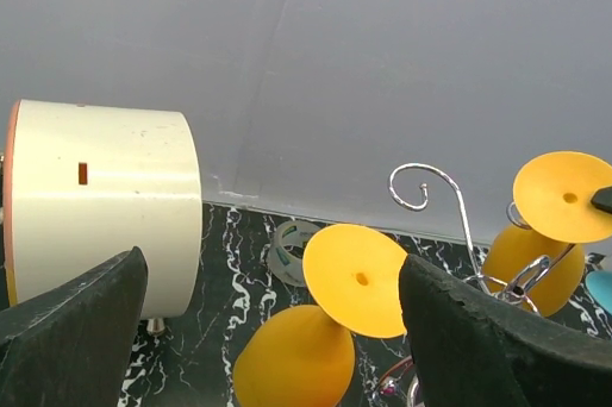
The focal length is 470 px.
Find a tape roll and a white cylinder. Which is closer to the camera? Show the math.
Tape roll: pixel (293, 232), depth ≈ 73.7 cm
White cylinder: pixel (102, 179), depth ≈ 41.7 cm
Compare the depths: 41.7 < 73.7
Closer to the camera: white cylinder
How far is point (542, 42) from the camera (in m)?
0.670
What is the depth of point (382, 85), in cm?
70.3
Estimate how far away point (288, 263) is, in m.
0.678
